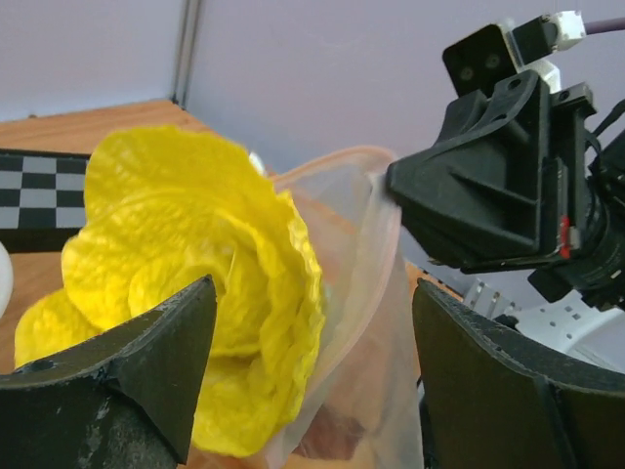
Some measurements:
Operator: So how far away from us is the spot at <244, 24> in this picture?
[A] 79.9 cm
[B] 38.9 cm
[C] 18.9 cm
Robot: [A] 79.9 cm
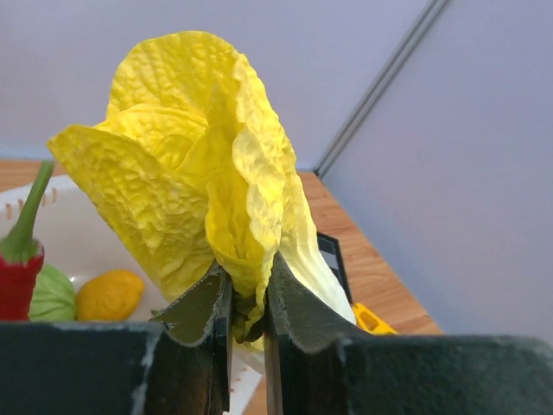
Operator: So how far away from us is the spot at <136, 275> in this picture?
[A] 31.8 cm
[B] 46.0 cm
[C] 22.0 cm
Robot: [B] 46.0 cm
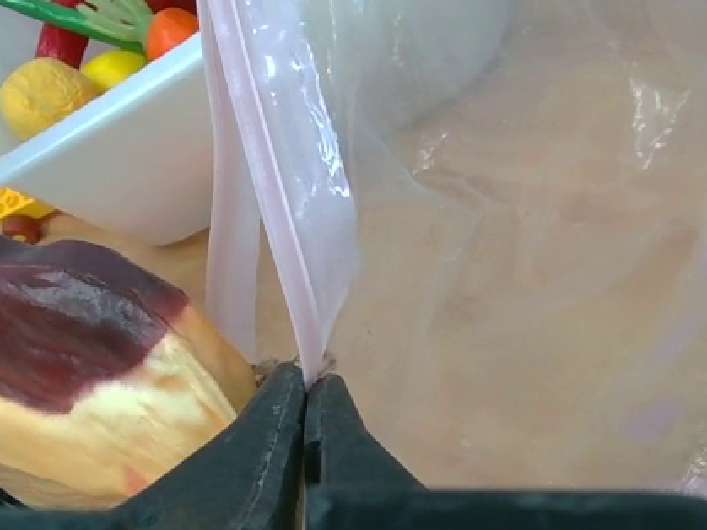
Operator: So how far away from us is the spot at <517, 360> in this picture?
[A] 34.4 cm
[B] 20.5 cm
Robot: [A] 34.4 cm
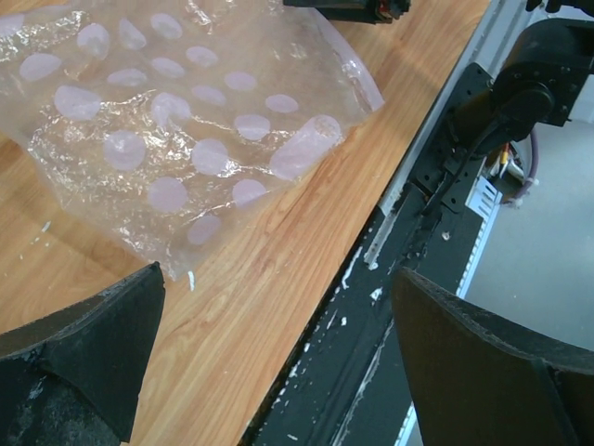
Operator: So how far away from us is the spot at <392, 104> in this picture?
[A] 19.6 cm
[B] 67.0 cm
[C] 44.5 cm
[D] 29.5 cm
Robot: [C] 44.5 cm
